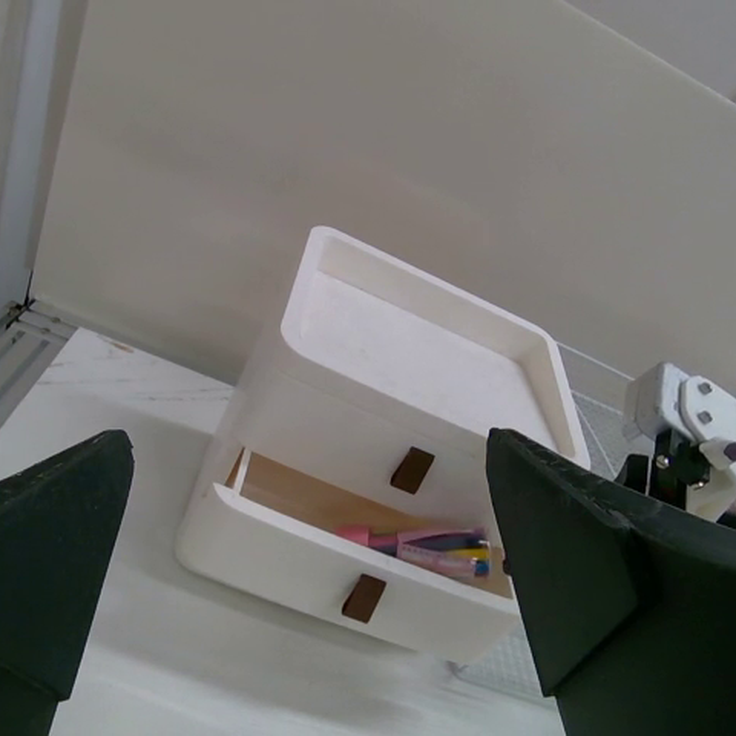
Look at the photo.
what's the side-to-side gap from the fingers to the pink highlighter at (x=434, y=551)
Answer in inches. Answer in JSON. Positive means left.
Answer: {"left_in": -3.5}
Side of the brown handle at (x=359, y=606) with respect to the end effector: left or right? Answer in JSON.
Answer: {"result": "right"}
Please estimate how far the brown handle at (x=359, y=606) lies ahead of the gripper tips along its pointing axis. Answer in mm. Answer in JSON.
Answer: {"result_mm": 63}
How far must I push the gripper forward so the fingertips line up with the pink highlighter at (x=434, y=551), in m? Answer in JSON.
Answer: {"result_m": 0.103}
